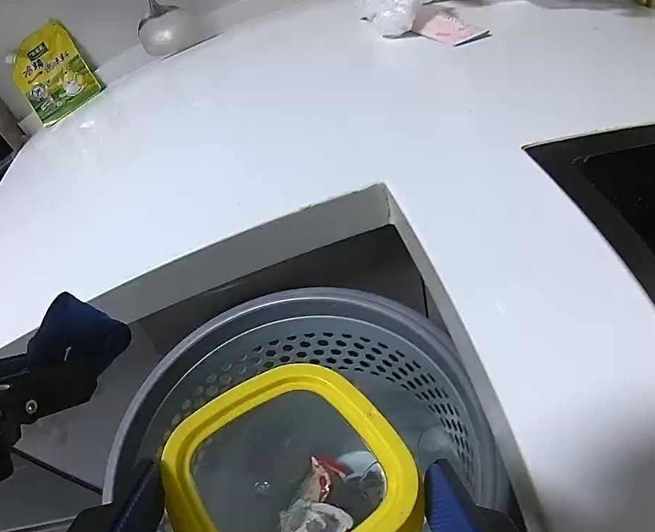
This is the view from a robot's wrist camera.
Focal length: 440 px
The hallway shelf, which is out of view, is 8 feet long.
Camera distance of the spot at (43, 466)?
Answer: Its depth is about 0.450 m.
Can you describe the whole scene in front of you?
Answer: A glossy white countertop has a corner cut away, and a grey container with holes in its sides sits in the gap below. My gripper is holding a yellow-rimmed clear container over it, with some scraps visible in the middle. A yellow packet stands at the back of the counter, and there is a black recessed area on the right.
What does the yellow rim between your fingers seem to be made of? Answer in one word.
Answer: Plastic
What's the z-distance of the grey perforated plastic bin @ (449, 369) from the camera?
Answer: About 0.246 m from the camera.
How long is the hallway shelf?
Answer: 8 feet
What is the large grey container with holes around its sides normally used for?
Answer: Holding trash
